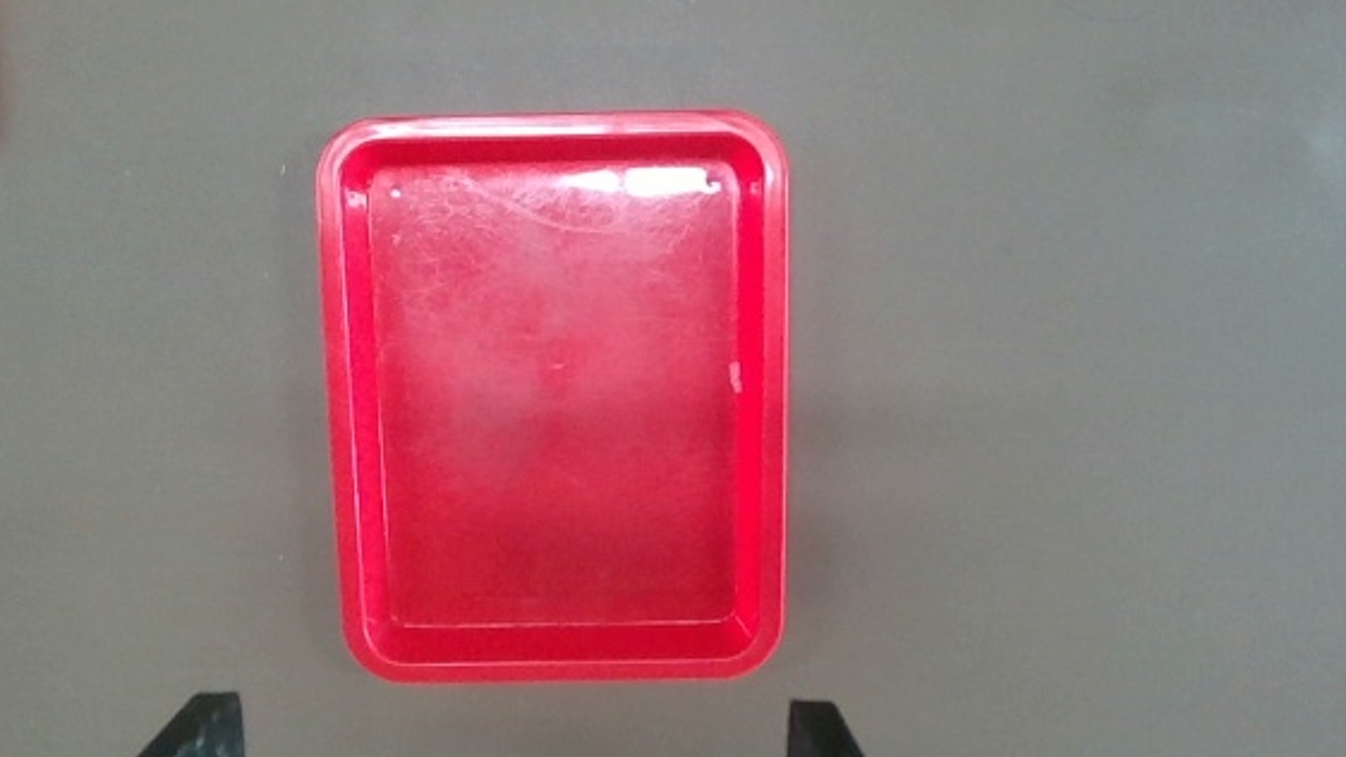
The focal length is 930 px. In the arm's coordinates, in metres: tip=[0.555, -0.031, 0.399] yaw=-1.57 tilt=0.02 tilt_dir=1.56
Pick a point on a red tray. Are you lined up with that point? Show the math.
Red tray: at (556, 288)
Spot straight below the gripper: (574, 403)
Gap right in the picture ≈ -0.009 m
Gap up in the picture ≈ 0.070 m
Picture right, in the arm's axes = (cos(yaw), sin(yaw)) = (cos(-1.57), sin(-1.57)) = (0.001, -1.000)
Picture up, in the arm's axes = (-sin(yaw), cos(yaw)) = (1.000, 0.001)
Move = gap right × picture right + gap up × picture up = -0.009 × (0.001, -1.000) + 0.070 × (1.000, 0.001) = (0.070, 0.009) m
Target = tip + move = (0.555, -0.031) + (0.070, 0.009) = (0.625, -0.022) m
Length of the move = √(0.070² + 0.009²) = 0.071 m
Lined up (within 0.02 m)? 0.071 ≥ 0.02, so no
